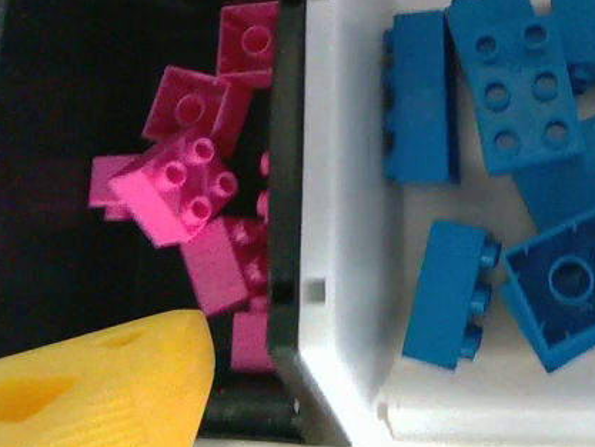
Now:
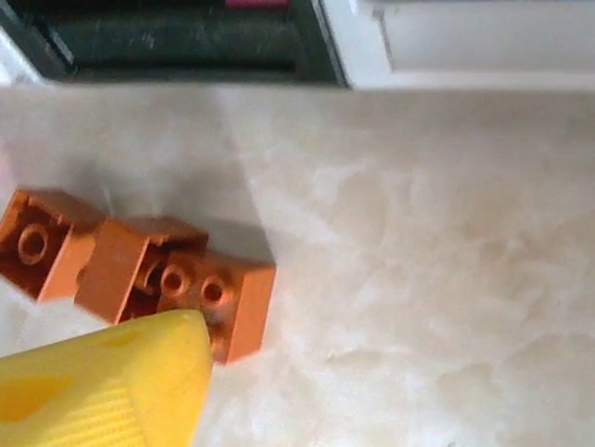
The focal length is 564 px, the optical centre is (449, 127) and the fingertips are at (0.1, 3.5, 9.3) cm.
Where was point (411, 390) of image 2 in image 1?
out of view
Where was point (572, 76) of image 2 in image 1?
out of view
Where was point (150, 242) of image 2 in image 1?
out of view
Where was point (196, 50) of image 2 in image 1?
[207, 417]
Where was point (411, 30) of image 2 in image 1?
[412, 417]
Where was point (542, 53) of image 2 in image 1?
[530, 434]
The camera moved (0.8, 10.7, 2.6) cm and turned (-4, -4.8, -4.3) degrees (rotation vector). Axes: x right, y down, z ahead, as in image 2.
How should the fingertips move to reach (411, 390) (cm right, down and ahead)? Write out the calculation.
Same point in image 1: out of view, so can't triangulate
Depth ~ 18.7 cm
Right of the camera = (x - centre x) * depth / focal length = (411 - 449) * 18.7 / 564 = -1.3 cm
Down from the camera = (y - centre y) * depth / focal length = (390 - 127) * 18.7 / 564 = 8.7 cm
Offset = (right, down, depth) - fingertips = (-1.3, 8.7, 18.7) - (0.1, 3.5, 9.3) = (-1.4, 5.2, 9.4) cm
Would the fingertips close on that exact spot? no
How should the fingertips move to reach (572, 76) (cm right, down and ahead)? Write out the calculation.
Same point in image 1: out of view, so can't triangulate
Depth ~ 15.6 cm
Right of the camera = (x - centre x) * depth / focal length = (572 - 449) * 15.6 / 564 = 3.4 cm
Down from the camera = (y - centre y) * depth / focal length = (76 - 127) * 15.6 / 564 = -1.4 cm
Offset = (right, down, depth) - fingertips = (3.4, -1.4, 15.6) - (0.1, 3.5, 9.3) = (3.3, -4.9, 6.3) cm
Would the fingertips close on that exact spot? no
